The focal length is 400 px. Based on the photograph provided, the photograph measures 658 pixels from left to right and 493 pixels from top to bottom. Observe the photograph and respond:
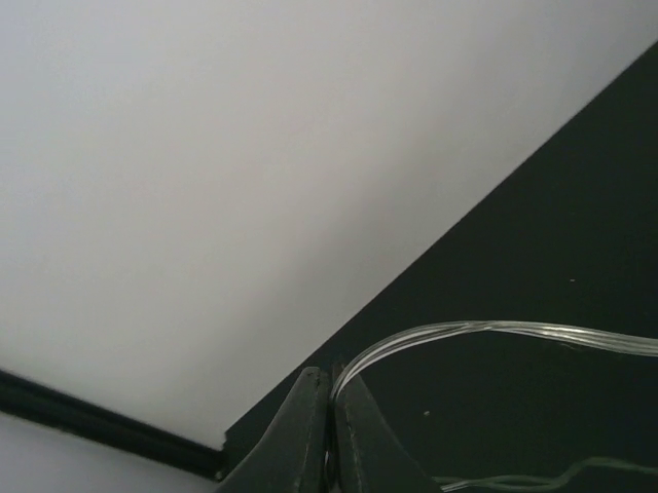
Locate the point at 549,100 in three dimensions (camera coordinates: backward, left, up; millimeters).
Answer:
(-538, -294, 201)

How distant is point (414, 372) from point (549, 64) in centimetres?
42.4

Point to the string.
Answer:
[463, 331]

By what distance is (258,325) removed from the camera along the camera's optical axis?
54.4 centimetres

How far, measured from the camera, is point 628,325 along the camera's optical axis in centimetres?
37.2

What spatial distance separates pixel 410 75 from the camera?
0.454m

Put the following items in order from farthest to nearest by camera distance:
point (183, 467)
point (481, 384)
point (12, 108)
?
point (183, 467) → point (481, 384) → point (12, 108)

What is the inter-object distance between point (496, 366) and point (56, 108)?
492 mm

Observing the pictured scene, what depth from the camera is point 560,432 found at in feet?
1.163

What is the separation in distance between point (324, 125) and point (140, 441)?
47.4 centimetres

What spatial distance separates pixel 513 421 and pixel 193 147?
414mm

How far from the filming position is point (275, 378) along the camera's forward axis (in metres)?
0.602

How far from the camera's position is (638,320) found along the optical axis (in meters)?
0.369

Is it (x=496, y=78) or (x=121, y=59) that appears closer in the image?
(x=121, y=59)

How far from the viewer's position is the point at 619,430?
332mm

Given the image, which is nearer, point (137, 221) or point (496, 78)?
point (137, 221)

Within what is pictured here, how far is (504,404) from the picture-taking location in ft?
1.304

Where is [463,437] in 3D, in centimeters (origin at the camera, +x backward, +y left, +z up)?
(-40.3, -13.3, -18.9)
